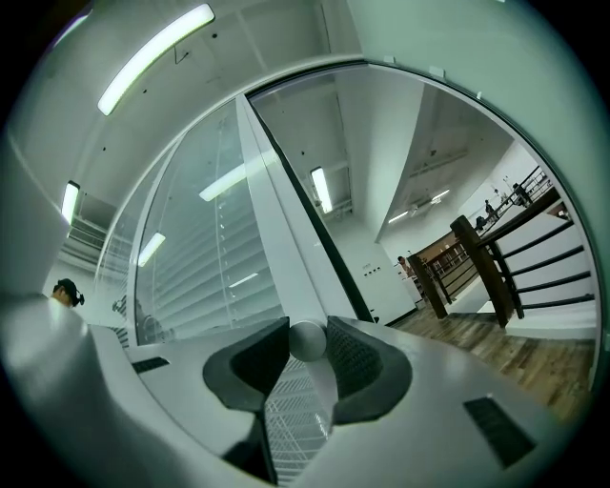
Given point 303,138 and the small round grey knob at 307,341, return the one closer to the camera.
The small round grey knob at 307,341
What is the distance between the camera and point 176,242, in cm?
Approximately 21.5cm
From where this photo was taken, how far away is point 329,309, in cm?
Approximately 11.4cm
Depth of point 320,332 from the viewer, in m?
Approximately 0.104m
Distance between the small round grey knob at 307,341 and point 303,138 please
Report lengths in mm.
Approximately 2829mm
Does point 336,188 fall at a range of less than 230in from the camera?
Yes
